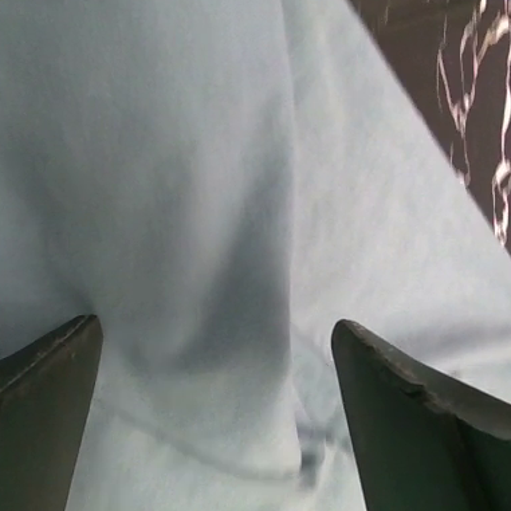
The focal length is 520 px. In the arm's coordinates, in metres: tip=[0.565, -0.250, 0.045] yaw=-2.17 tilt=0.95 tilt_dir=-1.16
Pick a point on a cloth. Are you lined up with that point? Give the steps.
Cloth: at (157, 134)
Where the gripper would land if lowered straight down: (176, 319)
Error right in the picture ≈ -0.009 m
Error up in the picture ≈ 0.056 m
Picture right, in the arm's axes = (cos(yaw), sin(yaw)) = (cos(-2.17), sin(-2.17)) = (-0.564, -0.826)
Picture up, in the arm's axes = (-sin(yaw), cos(yaw)) = (0.826, -0.564)
Move = error right × picture right + error up × picture up = -0.009 × (-0.564, -0.826) + 0.056 × (0.826, -0.564) = (0.051, -0.024) m
Target = tip + move = (0.565, -0.250) + (0.051, -0.024) = (0.616, -0.274) m
Length of the move = √(0.051² + (-0.024)²) = 0.056 m
Lined up (within 0.02 m)? 0.056 ≥ 0.02, so no
